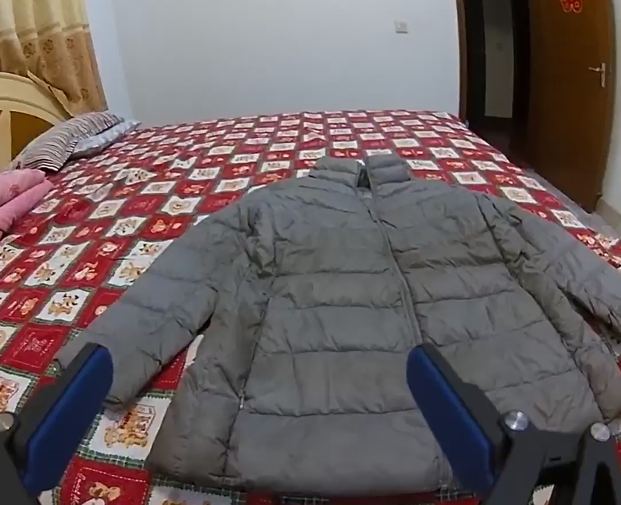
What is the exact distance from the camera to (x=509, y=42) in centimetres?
328.5

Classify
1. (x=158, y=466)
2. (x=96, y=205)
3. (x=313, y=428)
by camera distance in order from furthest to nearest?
(x=96, y=205) > (x=313, y=428) > (x=158, y=466)

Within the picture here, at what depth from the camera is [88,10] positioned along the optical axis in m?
1.57

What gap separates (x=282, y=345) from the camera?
36.9 centimetres

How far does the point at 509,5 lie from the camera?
119.09 inches

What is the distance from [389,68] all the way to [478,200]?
80.75 inches

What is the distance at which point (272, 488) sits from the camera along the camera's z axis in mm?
236

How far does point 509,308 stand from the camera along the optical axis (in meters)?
0.39

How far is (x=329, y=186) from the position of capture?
0.68 m

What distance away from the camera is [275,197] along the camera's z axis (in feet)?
2.00

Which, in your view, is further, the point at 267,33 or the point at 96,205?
the point at 267,33

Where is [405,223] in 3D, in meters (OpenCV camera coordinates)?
(0.158, -0.048, 0.571)

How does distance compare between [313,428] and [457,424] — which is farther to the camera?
[313,428]

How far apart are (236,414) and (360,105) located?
7.858ft

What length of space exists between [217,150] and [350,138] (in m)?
0.43

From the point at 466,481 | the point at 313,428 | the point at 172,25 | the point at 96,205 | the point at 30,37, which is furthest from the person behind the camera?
the point at 172,25

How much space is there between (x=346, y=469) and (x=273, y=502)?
0.07 m

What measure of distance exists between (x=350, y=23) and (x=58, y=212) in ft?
7.08

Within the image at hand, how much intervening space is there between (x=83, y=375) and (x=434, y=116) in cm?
154.1

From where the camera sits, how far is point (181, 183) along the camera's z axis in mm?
845

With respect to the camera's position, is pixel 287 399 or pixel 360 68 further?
pixel 360 68

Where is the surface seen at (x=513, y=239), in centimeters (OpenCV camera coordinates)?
(30.7, -1.7, 46.8)

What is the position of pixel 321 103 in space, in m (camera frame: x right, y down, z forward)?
(0.103, -1.037, 2.330)
